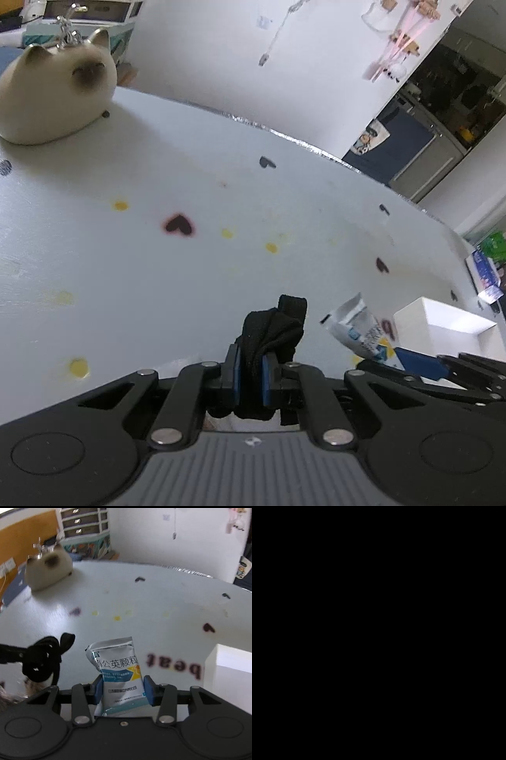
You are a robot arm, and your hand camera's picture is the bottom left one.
Input: What's the z-distance of the spot at (171, 707) from the camera? Answer in inches. Just the number.
Output: 2.5
Input: Distance of the spot at (245, 606) from the lens? Answer in inches. Just the number.
Output: 12.0
Input: What's the range from the camera to the white box at pixel (239, 673)? Answer in inches. Just the number.
Output: 7.5
Input: What's the distance from my viewpoint to the sachet at pixel (117, 668)? Answer in inches. Just the number.
Output: 5.4
Input: What's the length of the vector from the white box at pixel (239, 673) to the table at pixel (161, 601)? Answer in inches. Just the number.
Output: 8.9
Input: What's the camera-distance offset of the table at pixel (161, 601) beyond the spot at (82, 669)? Answer in inches. Just the number.
Output: 3.8
Input: I'd like to know which is nearer the camera: the spot at (93, 522) or the spot at (128, 687).
Output: spot at (128, 687)
Input: How far do you reckon the sachet at pixel (117, 668) is from the spot at (171, 707)? Answer in inches. Just the number.
Output: 3.2
